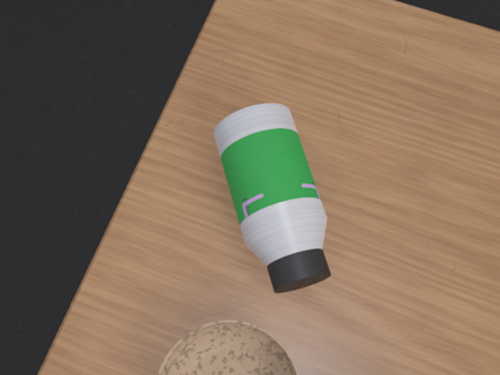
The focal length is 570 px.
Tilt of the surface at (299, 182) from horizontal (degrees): 31 deg
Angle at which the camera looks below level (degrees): 70 deg
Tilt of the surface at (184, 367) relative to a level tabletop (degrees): 49 deg
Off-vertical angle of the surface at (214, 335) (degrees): 32 deg
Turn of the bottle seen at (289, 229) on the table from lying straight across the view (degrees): 74 deg
